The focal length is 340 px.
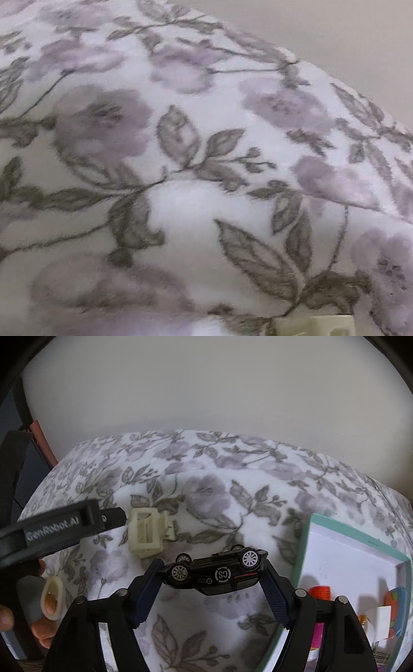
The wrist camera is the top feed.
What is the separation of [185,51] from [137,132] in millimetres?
106

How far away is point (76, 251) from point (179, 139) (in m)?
0.09

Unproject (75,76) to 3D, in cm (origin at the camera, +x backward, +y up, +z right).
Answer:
(-23.0, 7.0, -9.2)

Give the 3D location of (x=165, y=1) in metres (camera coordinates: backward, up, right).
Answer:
(-0.336, 0.180, -0.042)

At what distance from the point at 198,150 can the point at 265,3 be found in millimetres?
203

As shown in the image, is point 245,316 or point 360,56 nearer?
point 245,316

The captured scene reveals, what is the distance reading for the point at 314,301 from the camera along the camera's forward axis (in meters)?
0.16

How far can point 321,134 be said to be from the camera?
0.825ft

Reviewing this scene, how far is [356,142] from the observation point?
26.0 cm

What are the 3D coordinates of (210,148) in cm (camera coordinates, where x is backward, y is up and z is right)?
(-21.2, 1.2, 0.2)

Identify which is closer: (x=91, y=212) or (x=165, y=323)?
(x=165, y=323)

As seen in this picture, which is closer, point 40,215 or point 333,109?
point 40,215

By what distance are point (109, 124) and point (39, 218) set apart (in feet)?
0.25

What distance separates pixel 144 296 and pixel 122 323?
0.02 m

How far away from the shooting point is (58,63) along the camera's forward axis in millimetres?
236

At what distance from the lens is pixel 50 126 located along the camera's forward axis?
196 millimetres

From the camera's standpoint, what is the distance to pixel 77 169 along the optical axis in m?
0.18

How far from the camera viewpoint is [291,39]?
32.8cm

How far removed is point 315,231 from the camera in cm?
18.7

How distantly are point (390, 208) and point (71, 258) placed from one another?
0.21m

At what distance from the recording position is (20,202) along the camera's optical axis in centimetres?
16.0

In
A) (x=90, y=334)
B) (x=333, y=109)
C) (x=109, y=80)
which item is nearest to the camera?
(x=90, y=334)

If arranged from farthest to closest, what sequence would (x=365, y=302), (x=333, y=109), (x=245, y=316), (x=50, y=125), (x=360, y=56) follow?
(x=360, y=56)
(x=333, y=109)
(x=50, y=125)
(x=365, y=302)
(x=245, y=316)
